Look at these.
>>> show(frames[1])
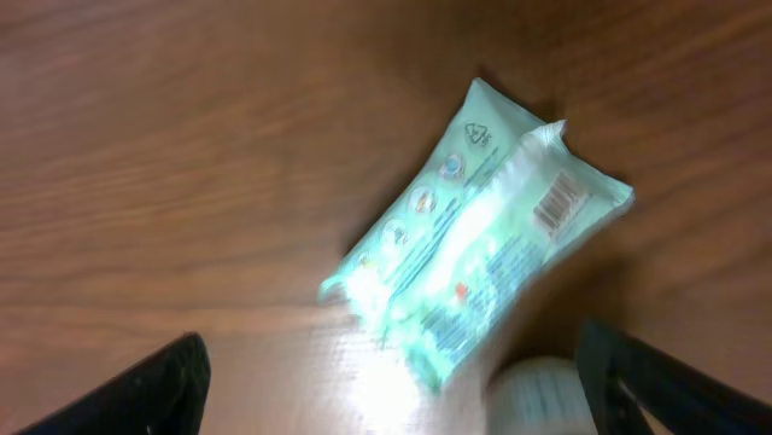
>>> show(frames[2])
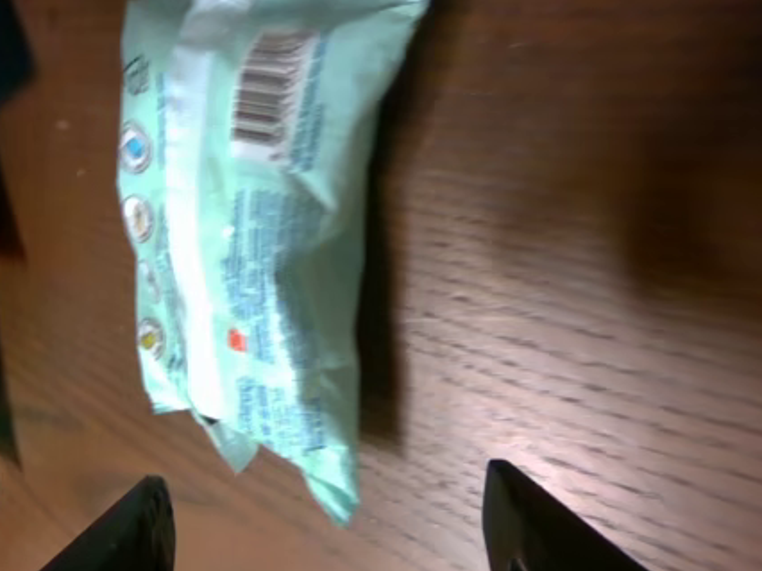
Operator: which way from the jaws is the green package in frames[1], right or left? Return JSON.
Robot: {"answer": "right"}
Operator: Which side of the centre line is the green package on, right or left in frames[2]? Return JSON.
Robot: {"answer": "left"}
